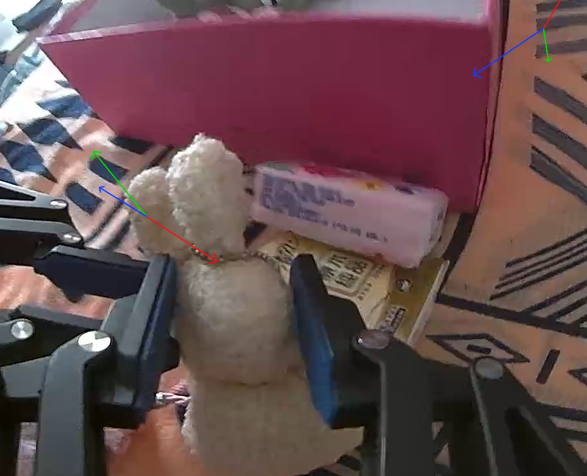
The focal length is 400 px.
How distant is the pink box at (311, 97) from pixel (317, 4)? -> 20.3 centimeters
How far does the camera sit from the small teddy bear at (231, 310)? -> 10.6 centimeters
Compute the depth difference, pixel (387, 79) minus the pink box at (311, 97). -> -2.7 centimeters
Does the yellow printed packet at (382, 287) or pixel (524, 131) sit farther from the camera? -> Pixel (524, 131)
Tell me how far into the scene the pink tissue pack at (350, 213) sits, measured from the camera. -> 14.3 centimeters
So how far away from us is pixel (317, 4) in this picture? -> 29.8 centimeters
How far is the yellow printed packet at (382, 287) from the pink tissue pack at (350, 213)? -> 3.0 centimeters
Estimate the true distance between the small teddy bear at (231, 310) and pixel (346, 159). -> 10.5 centimeters
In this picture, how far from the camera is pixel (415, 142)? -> 15.1 centimeters
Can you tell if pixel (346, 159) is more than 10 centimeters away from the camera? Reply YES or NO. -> YES
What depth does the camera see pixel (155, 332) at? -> 8.7 centimeters
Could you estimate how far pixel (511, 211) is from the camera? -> 17.1 centimeters
